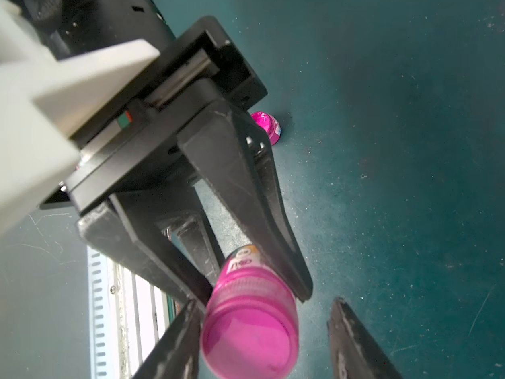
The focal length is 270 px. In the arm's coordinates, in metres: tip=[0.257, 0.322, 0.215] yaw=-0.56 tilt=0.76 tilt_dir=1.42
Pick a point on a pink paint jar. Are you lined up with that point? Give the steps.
Pink paint jar: pixel (249, 334)
Going straight down, the gripper lands at: (260, 315)
Error right in the image ≈ -0.001 m
Error up in the image ≈ -0.003 m
Image right, in the arm's axes = (cos(yaw), sin(yaw)) = (cos(-0.56), sin(-0.56)) = (0.847, -0.531)
Image up, in the arm's axes = (-sin(yaw), cos(yaw)) = (0.531, 0.847)
Move = error right * image right + error up * image up = -0.001 * (0.847, -0.531) + (-0.003) * (0.531, 0.847) = (-0.002, -0.002) m
Target = tip + move = (0.257, 0.322) + (-0.002, -0.002) = (0.255, 0.320) m
Length of the move = sqrt((-0.002)^2 + (-0.002)^2) = 0.003 m
Lined up (within 0.02 m)? 0.003 < 0.02, so yes
